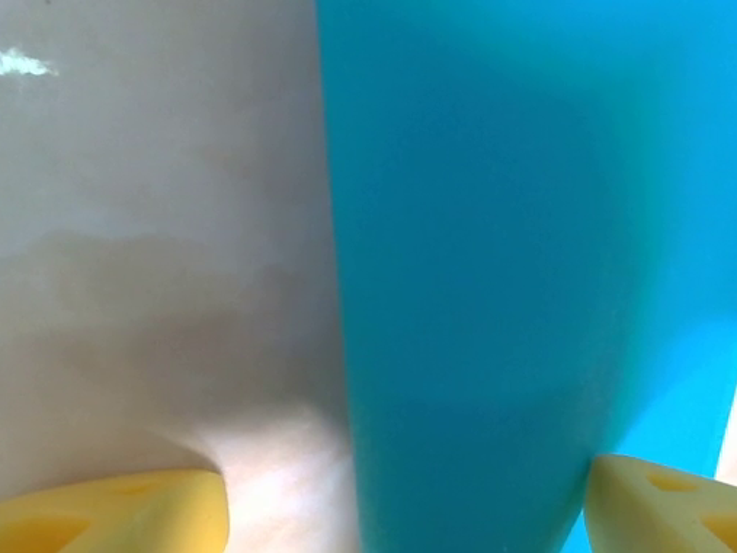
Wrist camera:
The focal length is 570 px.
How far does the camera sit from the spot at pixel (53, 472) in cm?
8.2
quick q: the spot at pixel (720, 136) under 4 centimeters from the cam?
No
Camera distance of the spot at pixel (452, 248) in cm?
8.2
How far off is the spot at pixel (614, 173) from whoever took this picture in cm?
8.4
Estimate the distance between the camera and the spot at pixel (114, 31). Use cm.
6.3
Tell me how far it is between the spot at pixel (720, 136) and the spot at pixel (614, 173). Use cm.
2.1
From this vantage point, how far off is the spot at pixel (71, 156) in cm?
6.7
